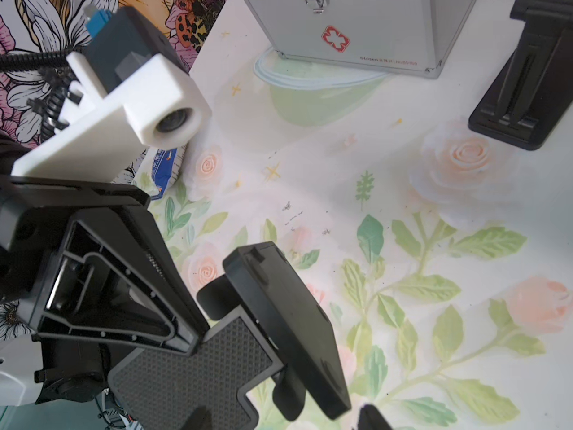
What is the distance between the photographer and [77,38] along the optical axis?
533 mm

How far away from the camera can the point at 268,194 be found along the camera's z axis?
44.1 centimetres

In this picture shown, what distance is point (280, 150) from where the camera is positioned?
0.454 m

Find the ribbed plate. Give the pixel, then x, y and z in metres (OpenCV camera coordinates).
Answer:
(186, 373), at (-0.050, 0.075, 0.145)

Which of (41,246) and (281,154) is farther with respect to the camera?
(281,154)

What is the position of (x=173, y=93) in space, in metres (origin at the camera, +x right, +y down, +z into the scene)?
(-0.048, -0.048, 0.134)

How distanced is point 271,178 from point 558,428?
1.264ft

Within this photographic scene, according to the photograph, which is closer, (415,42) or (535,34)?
(535,34)

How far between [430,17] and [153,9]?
1.719 ft

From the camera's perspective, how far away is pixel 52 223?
0.131 meters

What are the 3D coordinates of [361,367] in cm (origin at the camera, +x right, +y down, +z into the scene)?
(8.1, 15.4, 31.3)

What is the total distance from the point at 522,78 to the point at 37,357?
559 millimetres

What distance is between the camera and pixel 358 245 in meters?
0.355

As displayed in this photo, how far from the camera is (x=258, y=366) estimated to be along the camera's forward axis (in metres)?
0.135

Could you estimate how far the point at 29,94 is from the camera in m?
0.510

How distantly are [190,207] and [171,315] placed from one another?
38.7 centimetres

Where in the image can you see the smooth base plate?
(284,317)

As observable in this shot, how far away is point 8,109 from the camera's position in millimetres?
497

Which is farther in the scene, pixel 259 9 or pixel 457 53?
pixel 259 9
